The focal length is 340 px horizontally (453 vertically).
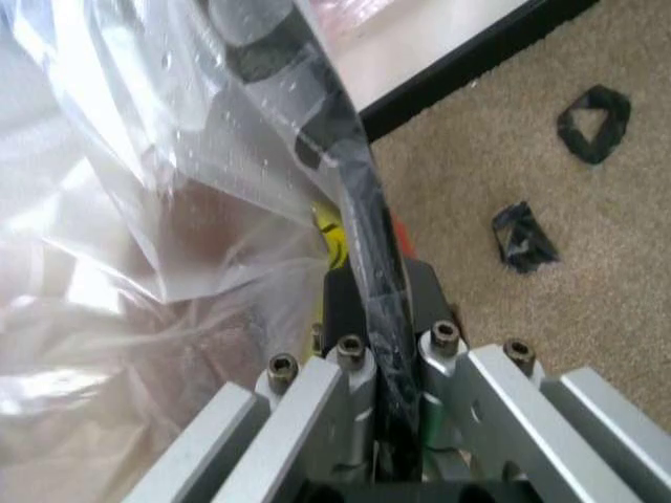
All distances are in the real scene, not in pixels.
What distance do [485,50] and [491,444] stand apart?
44.4 cm

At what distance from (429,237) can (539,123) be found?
0.16 meters

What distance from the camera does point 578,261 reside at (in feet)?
1.16

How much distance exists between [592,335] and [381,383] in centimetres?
34.5

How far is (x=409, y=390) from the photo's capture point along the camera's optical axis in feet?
0.29

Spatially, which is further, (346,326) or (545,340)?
(545,340)

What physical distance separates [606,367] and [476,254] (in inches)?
5.79

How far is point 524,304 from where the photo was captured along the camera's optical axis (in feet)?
1.21

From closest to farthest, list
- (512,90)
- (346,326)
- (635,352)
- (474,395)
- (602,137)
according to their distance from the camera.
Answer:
1. (474,395)
2. (346,326)
3. (635,352)
4. (602,137)
5. (512,90)

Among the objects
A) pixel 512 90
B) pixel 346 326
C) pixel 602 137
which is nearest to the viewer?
pixel 346 326

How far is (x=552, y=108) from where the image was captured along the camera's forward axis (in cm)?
39.8

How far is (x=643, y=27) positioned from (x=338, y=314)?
18.65 inches

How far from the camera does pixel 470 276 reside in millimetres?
403

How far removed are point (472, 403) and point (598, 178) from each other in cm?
38.5

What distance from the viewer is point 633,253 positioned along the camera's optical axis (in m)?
0.33

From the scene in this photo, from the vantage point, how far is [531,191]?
39.0 centimetres

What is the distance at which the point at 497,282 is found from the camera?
1.269ft

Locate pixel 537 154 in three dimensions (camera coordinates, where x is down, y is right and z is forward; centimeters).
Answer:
(-8.8, 23.9, 39.6)

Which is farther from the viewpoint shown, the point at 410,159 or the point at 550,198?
the point at 410,159

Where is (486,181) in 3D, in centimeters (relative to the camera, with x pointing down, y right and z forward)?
(-6.7, 19.0, 41.8)

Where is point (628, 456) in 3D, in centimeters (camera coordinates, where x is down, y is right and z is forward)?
(2.7, 5.2, 5.9)

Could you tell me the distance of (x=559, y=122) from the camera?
0.39 metres

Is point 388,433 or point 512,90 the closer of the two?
point 388,433
